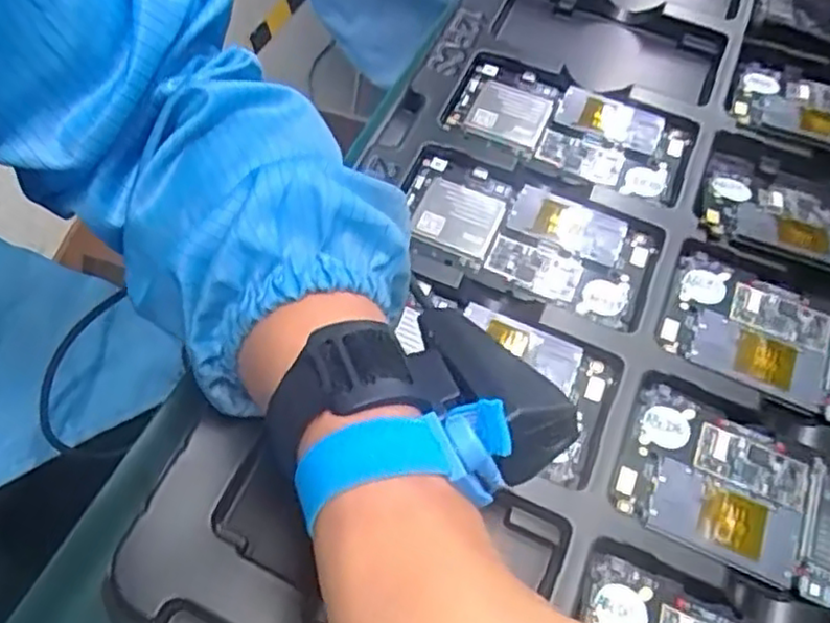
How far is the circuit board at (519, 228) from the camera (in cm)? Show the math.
Edge pixels: (405, 184), (652, 265)
Physical span ≈ 13.6 cm
Span in the image = √((652 − 405)² + (265 − 184)²) = 260 px
Focal length ≈ 730 px
Depth = focal length × physical span / span in the image = 730 × 13.6 / 260 = 38.2 cm
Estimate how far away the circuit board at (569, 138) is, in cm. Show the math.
Edge pixels: (457, 89), (685, 166)
Physical span ≈ 13.8 cm
Span in the image = √((685 − 457)² + (166 − 89)²) = 241 px
Depth = focal length × physical span / span in the image = 730 × 13.8 / 241 = 41.8 cm
